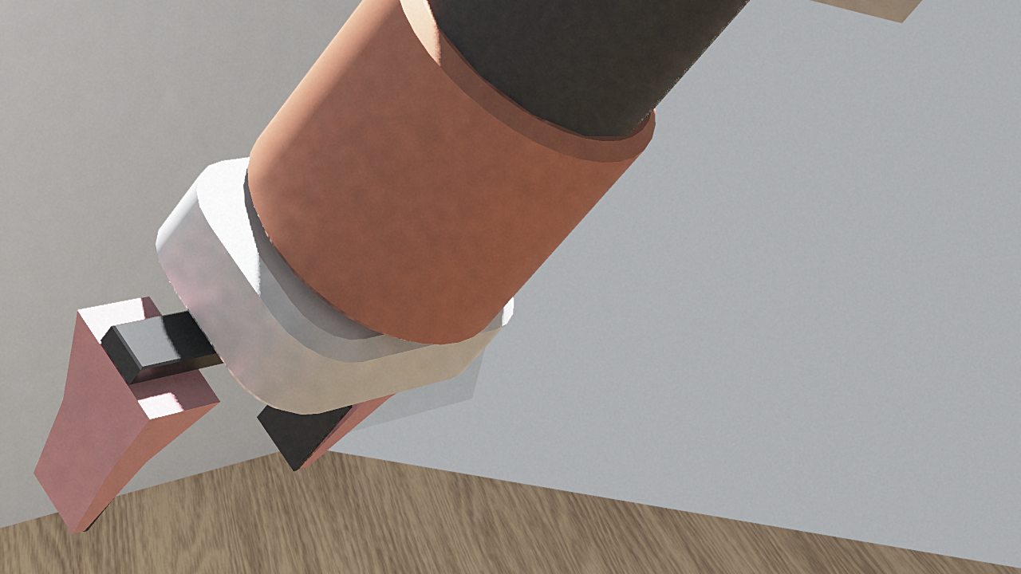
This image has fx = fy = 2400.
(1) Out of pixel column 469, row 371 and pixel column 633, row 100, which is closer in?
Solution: Pixel column 633, row 100 is closer.
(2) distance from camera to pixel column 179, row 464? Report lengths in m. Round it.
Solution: About 4.1 m from the camera.
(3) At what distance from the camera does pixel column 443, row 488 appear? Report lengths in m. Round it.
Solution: 4.4 m or so.
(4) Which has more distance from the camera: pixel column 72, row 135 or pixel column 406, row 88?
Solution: Pixel column 72, row 135 sits farther back.
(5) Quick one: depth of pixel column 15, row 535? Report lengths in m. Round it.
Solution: It's roughly 3.7 m from the lens.
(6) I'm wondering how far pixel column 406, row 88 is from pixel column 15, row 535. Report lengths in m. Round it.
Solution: About 3.4 m, straight-line.
